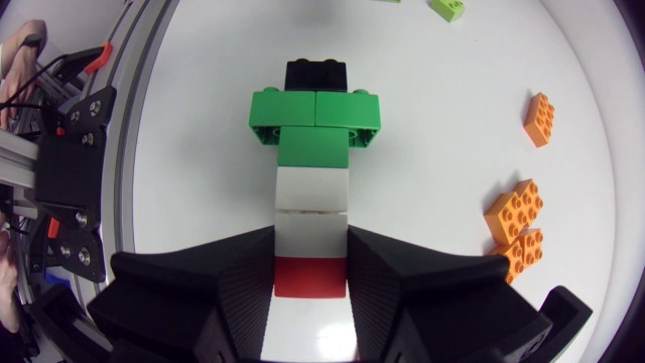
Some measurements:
how far away is the black brick @ (314,74) from the camera in this shot
Measure in cm.
=> Roughly 11.8 centimetres.
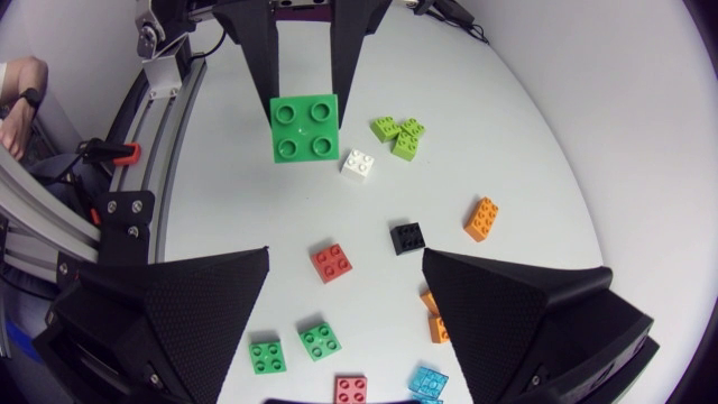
how far away is the small white brick @ (359,164) from the camera in this shot
Measure in cm.
=> Roughly 31.8 centimetres.
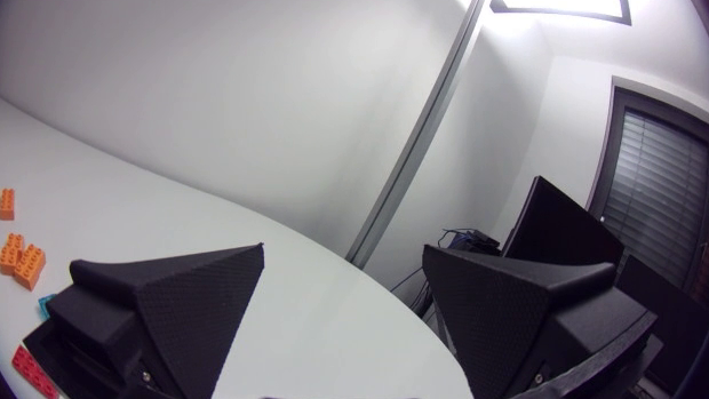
how far away is the surface at (316,313) from the camera in this shot
Measure in cm.
=> Roughly 45.0 centimetres.
